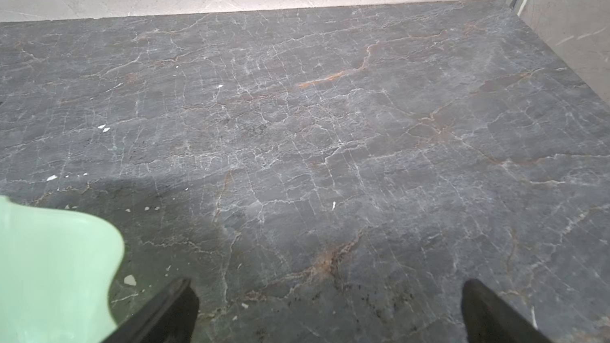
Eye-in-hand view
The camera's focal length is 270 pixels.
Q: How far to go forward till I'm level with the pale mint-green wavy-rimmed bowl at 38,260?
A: Approx. 0.032 m.
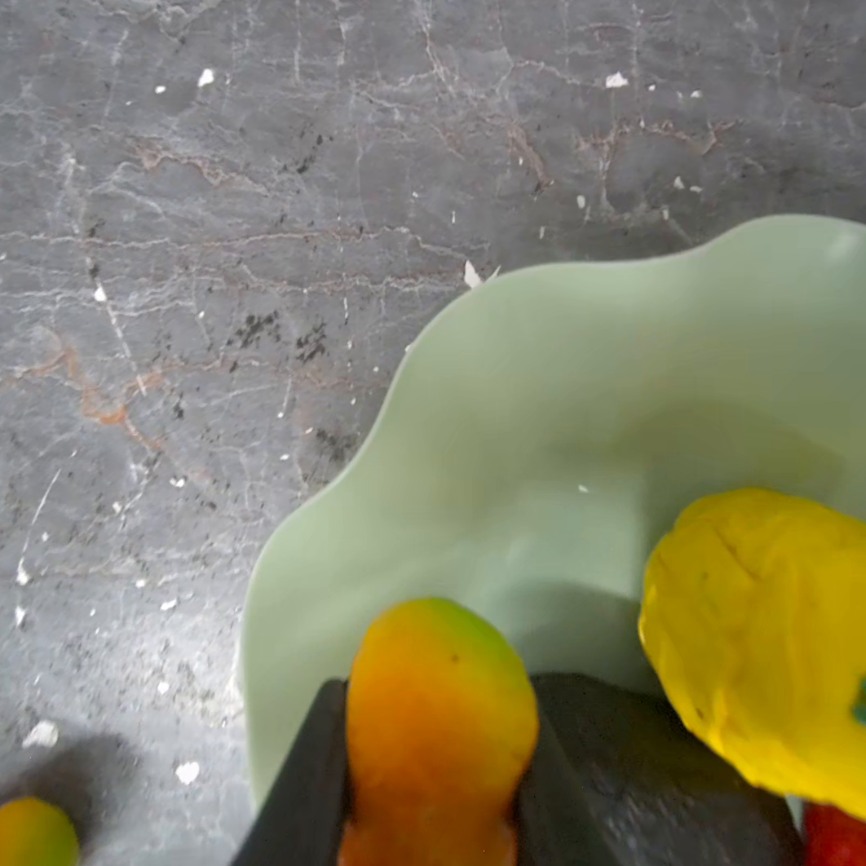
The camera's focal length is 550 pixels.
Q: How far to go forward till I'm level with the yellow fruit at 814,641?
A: Approx. 0.019 m.
